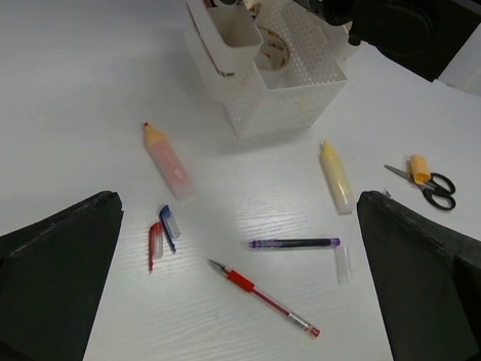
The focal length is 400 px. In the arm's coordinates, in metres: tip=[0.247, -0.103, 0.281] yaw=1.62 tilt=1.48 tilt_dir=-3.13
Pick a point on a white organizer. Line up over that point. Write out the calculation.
White organizer: at (264, 102)
Going straight down, the gripper lands at: (151, 327)
Gap right in the image ~ 0.084 m
Gap up in the image ~ 0.224 m
Image right, in the arm's axes = (cos(yaw), sin(yaw)) = (cos(1.62), sin(1.62)) = (-0.049, 0.999)
Image up, in the arm's axes = (-sin(yaw), cos(yaw)) = (-0.999, -0.049)
Move = gap right * image right + gap up * image up = 0.084 * (-0.049, 0.999) + 0.224 * (-0.999, -0.049) = (-0.228, 0.073) m
Target = tip + move = (0.247, -0.103) + (-0.228, 0.073) = (0.019, -0.030) m
Distance to move = sqrt((-0.228)**2 + 0.073**2) = 0.239 m
Lined up before moving (within 0.02 m)? 0.239 >= 0.02, so no
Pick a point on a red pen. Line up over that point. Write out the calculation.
Red pen: at (245, 284)
Going straight down, the gripper lands at: (151, 327)
Gap right in the image ~ 0.088 m
Gap up in the image ~ 0.045 m
Image right, in the arm's axes = (cos(yaw), sin(yaw)) = (cos(1.62), sin(1.62)) = (-0.049, 0.999)
Image up, in the arm's axes = (-sin(yaw), cos(yaw)) = (-0.999, -0.049)
Move = gap right * image right + gap up * image up = 0.088 * (-0.049, 0.999) + 0.045 * (-0.999, -0.049) = (-0.049, 0.086) m
Target = tip + move = (0.247, -0.103) + (-0.049, 0.086) = (0.198, -0.017) m
Distance to move = sqrt((-0.049)**2 + 0.086**2) = 0.099 m
Lined up before moving (within 0.02 m)? 0.099 >= 0.02, so no
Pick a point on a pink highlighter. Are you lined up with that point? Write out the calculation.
Pink highlighter: at (176, 178)
Going straight down, the gripper lands at: (151, 327)
Gap right in the image ~ 0.006 m
Gap up in the image ~ 0.150 m
Image right, in the arm's axes = (cos(yaw), sin(yaw)) = (cos(1.62), sin(1.62)) = (-0.049, 0.999)
Image up, in the arm's axes = (-sin(yaw), cos(yaw)) = (-0.999, -0.049)
Move = gap right * image right + gap up * image up = 0.006 * (-0.049, 0.999) + 0.150 * (-0.999, -0.049) = (-0.150, -0.001) m
Target = tip + move = (0.247, -0.103) + (-0.150, -0.001) = (0.097, -0.104) m
Distance to move = sqrt((-0.150)**2 + (-0.001)**2) = 0.150 m
Lined up (within 0.02 m)? 0.150 >= 0.02, so no
